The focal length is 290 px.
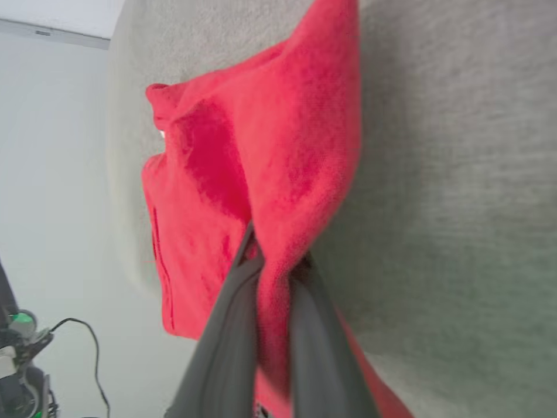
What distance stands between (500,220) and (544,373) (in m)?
0.049

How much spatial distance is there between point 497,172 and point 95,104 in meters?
1.008

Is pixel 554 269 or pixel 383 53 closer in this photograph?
pixel 554 269

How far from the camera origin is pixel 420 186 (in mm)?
105

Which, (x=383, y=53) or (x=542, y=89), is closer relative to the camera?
(x=542, y=89)

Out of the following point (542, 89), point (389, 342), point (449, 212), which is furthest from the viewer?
point (389, 342)

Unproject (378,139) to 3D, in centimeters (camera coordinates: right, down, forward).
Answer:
(4.0, -2.8, 11.5)

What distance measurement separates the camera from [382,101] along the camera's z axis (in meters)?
0.111

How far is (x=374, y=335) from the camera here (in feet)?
0.438

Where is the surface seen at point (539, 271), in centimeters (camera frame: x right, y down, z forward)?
(7.6, 1.8, 8.4)

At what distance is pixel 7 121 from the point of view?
28.13 inches

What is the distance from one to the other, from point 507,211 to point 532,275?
0.065 ft

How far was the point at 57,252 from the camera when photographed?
0.750 metres

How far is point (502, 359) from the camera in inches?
3.74

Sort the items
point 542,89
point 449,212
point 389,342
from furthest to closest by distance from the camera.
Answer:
point 389,342, point 449,212, point 542,89

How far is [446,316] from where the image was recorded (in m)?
0.107

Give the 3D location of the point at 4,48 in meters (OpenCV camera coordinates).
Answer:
(-0.719, -0.423, 0.695)

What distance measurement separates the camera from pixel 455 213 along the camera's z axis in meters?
0.098

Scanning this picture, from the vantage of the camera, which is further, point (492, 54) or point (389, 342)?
point (389, 342)

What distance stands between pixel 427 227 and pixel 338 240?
0.140ft

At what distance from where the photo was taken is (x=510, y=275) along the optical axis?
8.9 centimetres

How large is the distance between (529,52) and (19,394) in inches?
18.01

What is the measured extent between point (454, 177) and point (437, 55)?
40 millimetres
